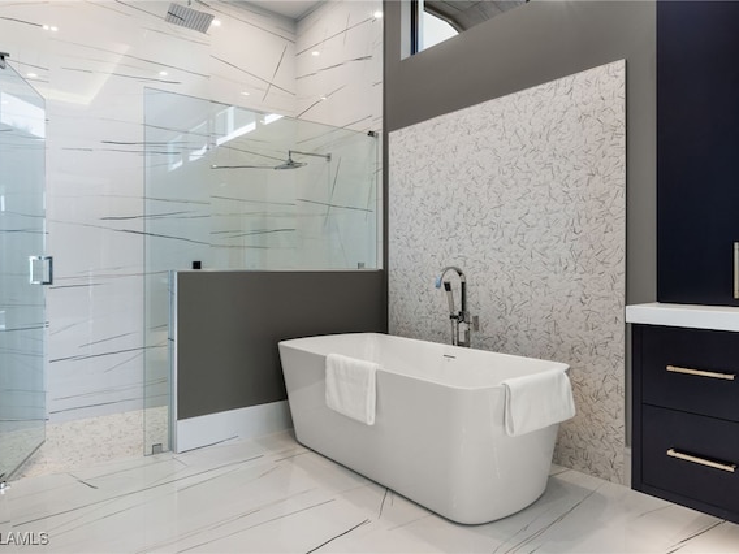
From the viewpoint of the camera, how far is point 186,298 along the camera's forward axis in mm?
2948

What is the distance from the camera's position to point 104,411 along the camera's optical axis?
360 centimetres

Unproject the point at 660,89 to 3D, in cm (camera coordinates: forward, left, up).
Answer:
(201, -113, 73)

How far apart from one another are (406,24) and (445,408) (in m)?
2.82

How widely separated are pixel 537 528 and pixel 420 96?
2.61 meters

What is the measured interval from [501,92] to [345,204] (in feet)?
4.33

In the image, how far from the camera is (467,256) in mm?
3100

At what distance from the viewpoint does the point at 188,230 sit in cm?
306

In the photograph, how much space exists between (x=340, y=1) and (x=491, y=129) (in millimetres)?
2108

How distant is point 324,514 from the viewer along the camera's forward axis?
2.16 m

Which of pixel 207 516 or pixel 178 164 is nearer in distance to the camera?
pixel 207 516

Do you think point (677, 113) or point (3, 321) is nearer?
point (677, 113)

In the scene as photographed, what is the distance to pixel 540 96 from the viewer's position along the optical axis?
2687 millimetres

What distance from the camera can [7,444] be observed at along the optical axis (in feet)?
8.16

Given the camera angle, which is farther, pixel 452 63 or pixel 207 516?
pixel 452 63

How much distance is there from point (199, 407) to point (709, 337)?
2506mm

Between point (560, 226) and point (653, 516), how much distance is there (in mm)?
1340

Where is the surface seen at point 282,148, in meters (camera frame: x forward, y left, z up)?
(3.40, 0.56, 0.83)

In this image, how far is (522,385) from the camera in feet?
6.42

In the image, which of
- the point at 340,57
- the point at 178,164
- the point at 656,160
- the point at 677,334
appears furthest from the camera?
the point at 340,57

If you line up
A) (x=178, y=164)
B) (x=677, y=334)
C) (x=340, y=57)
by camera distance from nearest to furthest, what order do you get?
(x=677, y=334) → (x=178, y=164) → (x=340, y=57)

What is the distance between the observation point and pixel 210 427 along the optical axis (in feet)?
9.86

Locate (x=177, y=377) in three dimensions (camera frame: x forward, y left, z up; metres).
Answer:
(2.91, 1.07, -0.56)
